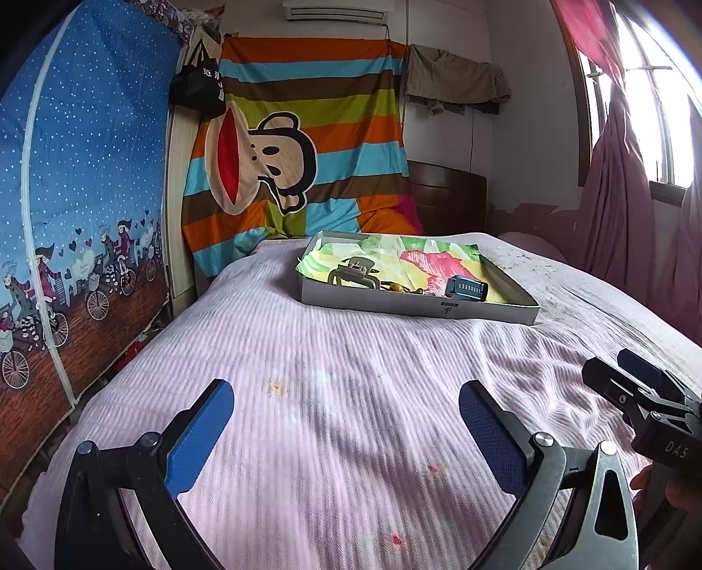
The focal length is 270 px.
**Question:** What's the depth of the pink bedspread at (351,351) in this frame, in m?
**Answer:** about 0.235 m

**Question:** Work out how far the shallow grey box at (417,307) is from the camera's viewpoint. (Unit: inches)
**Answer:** about 12.5 in

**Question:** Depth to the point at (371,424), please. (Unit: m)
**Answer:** about 0.161 m

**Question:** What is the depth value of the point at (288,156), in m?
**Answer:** about 1.369 m

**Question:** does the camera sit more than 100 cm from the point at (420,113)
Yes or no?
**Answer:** yes

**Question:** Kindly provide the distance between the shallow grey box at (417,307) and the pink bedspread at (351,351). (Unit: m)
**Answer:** about 0.122 m

